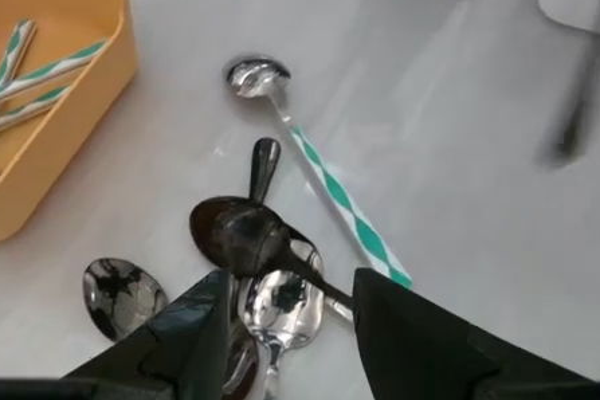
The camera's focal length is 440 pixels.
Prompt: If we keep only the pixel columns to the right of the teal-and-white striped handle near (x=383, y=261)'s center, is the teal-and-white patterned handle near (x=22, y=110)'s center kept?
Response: no

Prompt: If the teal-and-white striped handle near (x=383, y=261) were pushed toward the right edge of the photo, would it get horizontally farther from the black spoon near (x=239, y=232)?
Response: yes

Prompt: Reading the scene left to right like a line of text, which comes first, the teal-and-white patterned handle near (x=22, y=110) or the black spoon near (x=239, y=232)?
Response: the teal-and-white patterned handle

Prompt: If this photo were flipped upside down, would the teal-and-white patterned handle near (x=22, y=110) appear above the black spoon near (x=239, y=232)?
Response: no

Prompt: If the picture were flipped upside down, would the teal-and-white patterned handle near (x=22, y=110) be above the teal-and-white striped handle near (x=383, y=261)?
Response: no

